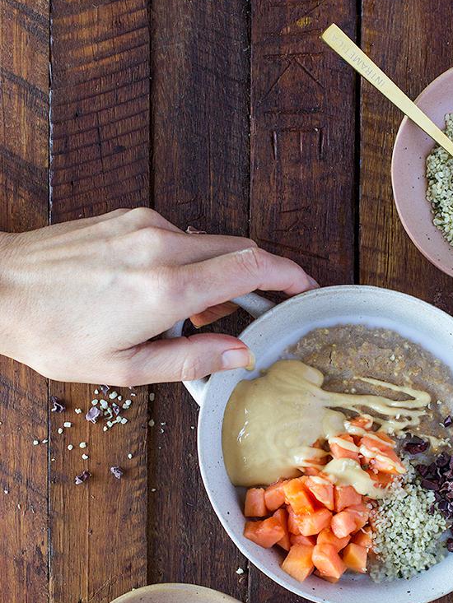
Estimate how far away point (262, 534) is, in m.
0.785
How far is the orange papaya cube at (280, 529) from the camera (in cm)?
78.9
